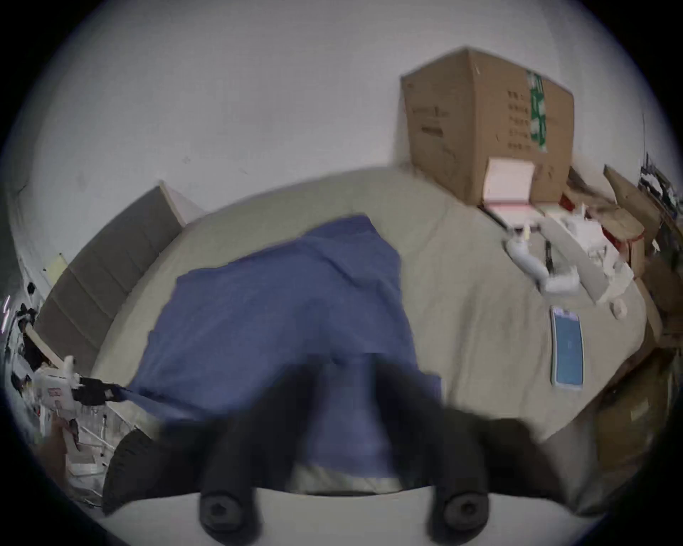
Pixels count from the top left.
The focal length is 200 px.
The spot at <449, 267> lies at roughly 0.36 meters from the camera.
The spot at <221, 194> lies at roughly 1.03 meters from the camera.
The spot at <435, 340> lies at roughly 0.27 meters from the camera.
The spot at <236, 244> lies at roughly 0.61 meters from the camera.
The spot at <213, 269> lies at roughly 0.49 meters from the camera.
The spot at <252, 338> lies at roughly 0.29 meters from the camera.
